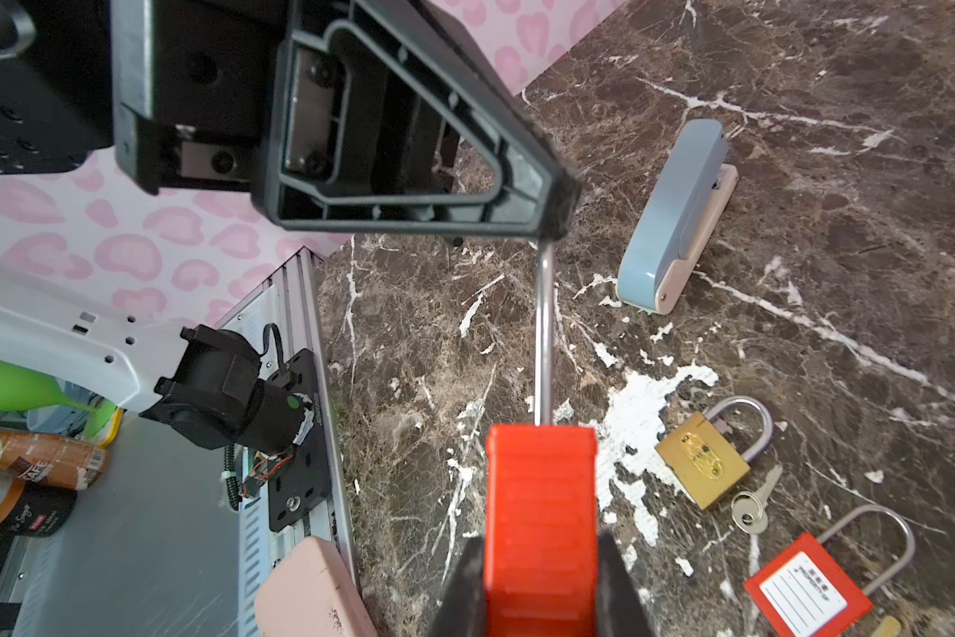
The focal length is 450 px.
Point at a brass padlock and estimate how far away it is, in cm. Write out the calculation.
Position in the image: (693, 450)
Opposite edges: (678, 479), (763, 405)
Size in pixels = √((763 - 678)² + (479 - 405)²) = 113 px
Physical size ≈ 7.6 cm
Distance from the camera = focal length · physical size / size in pixels = 450 · 7.6 / 113 = 30.3 cm
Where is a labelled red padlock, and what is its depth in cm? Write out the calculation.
Position in the image: (804, 591)
Opposite edges: (772, 625), (902, 518)
Size in pixels = √((902 - 772)² + (625 - 518)²) = 168 px
Physical size ≈ 9.2 cm
Distance from the camera = focal length · physical size / size in pixels = 450 · 9.2 / 168 = 24.6 cm
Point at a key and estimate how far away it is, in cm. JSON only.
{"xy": [751, 519], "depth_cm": 27.1}
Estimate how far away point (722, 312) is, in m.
0.345
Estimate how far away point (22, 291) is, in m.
0.314
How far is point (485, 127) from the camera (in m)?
0.103
